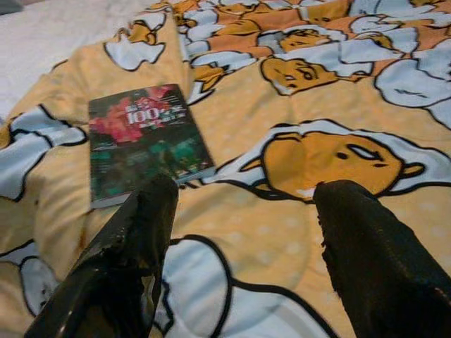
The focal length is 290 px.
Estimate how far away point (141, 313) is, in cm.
6.8
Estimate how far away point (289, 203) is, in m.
0.272
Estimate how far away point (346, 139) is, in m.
0.325
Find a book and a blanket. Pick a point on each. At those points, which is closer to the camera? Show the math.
Book: at (144, 134), depth ≈ 37.5 cm
Blanket: at (307, 93), depth ≈ 41.9 cm
Compare the depths: 37.5 < 41.9
Closer to the camera: book
